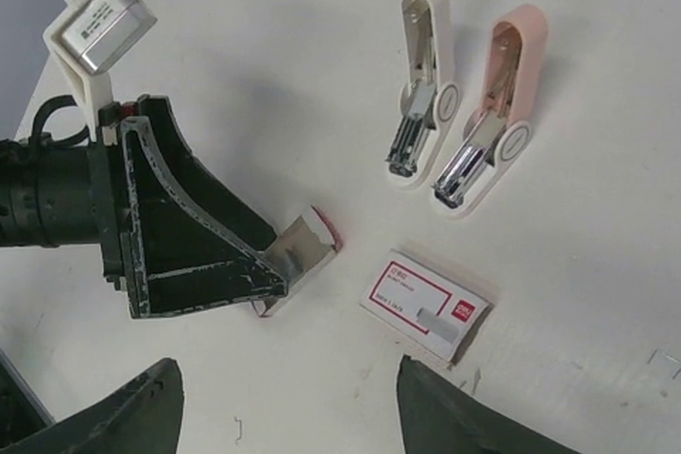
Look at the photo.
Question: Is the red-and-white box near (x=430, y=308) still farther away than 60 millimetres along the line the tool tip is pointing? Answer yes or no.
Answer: Yes.

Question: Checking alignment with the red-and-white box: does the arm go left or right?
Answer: right

